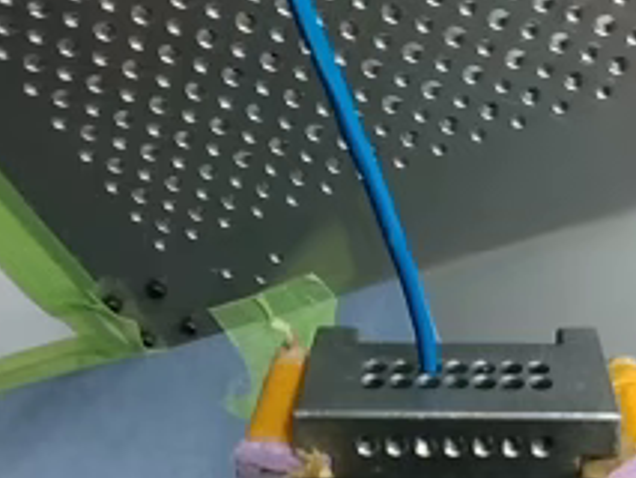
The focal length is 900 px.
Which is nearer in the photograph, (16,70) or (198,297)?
(16,70)

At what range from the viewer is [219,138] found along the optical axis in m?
0.438

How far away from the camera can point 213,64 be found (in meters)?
0.413

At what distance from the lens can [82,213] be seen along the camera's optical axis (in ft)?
1.585

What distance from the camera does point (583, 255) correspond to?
20.67 inches

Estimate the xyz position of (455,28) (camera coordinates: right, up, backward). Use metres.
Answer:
(0.059, 0.091, -0.385)

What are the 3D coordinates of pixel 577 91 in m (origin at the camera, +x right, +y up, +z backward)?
(0.115, 0.066, -0.389)

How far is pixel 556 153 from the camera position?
0.412 metres

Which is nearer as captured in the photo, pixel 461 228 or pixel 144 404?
pixel 461 228

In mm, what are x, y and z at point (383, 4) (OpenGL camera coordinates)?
(28, 99, -380)

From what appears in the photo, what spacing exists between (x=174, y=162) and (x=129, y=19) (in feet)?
0.248

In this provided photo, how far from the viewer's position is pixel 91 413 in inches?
27.03

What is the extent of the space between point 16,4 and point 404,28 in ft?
0.549

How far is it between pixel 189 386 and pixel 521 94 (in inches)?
14.41

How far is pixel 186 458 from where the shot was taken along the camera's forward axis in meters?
0.681

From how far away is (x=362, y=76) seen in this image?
1.324ft

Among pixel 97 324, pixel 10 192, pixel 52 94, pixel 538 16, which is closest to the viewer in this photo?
pixel 538 16

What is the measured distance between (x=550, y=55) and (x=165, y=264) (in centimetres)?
23.5

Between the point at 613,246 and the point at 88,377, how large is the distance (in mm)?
388

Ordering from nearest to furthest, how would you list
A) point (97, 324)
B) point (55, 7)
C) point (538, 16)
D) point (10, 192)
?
1. point (538, 16)
2. point (55, 7)
3. point (10, 192)
4. point (97, 324)

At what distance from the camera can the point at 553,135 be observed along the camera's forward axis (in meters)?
0.406

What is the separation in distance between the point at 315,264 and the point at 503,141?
0.412ft

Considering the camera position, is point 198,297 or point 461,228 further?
point 198,297
